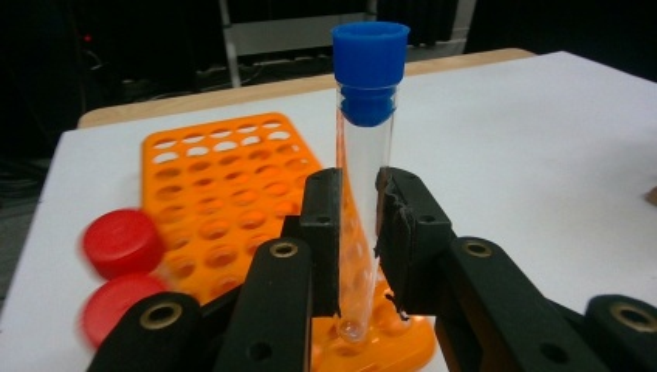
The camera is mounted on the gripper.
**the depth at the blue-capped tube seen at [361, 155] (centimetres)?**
Roughly 7.1 centimetres.

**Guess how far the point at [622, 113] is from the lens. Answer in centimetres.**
Around 43.5 centimetres.

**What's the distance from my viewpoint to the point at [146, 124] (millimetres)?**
Roughly 387 millimetres.

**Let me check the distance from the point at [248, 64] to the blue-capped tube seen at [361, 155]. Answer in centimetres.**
About 226.0 centimetres, straight-line.

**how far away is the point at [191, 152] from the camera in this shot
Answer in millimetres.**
Approximately 272 millimetres.

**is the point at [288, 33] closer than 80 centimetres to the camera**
No.

